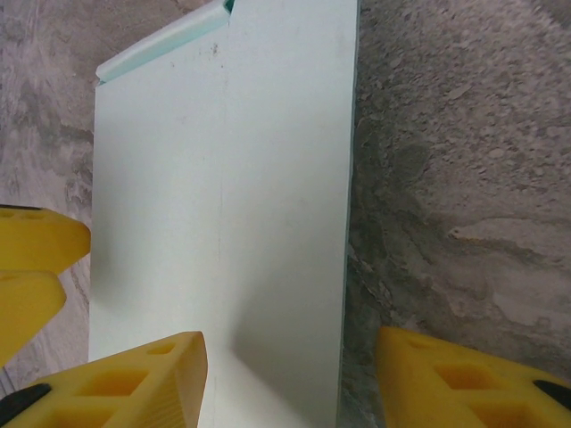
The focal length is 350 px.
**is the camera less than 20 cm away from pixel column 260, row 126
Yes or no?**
Yes.

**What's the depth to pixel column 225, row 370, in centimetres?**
10.1 cm.

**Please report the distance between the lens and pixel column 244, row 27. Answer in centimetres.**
9.6 cm.

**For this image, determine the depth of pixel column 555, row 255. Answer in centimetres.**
8.3 cm.

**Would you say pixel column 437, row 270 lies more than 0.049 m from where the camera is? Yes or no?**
Yes.

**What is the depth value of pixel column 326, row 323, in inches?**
3.1 in.

